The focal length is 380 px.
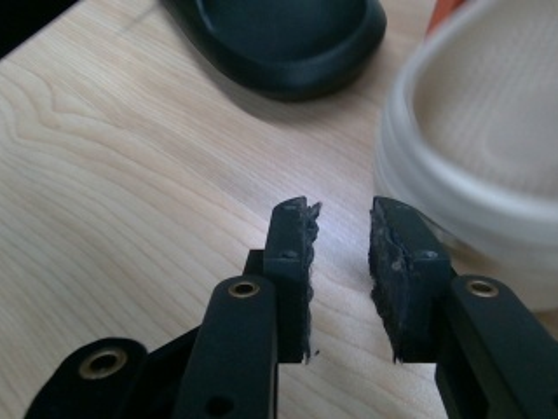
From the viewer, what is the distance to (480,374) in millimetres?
53

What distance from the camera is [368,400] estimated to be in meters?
0.12

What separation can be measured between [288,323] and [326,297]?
67mm

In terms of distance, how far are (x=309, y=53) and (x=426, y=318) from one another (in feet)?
0.46

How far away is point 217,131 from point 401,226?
0.14 m

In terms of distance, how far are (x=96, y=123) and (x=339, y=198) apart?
155mm

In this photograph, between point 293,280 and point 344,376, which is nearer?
point 293,280

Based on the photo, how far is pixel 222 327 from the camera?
62 mm

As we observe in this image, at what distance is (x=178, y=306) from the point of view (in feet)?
0.52

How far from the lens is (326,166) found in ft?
0.56

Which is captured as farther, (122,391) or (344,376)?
(344,376)

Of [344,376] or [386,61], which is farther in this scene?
[386,61]

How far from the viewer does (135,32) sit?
268 millimetres

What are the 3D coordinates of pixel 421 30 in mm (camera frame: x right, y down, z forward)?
(77, -97, 199)

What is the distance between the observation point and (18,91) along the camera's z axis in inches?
10.55

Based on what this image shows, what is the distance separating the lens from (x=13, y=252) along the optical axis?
0.20 m

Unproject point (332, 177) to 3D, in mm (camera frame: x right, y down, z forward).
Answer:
(24, -14, 167)

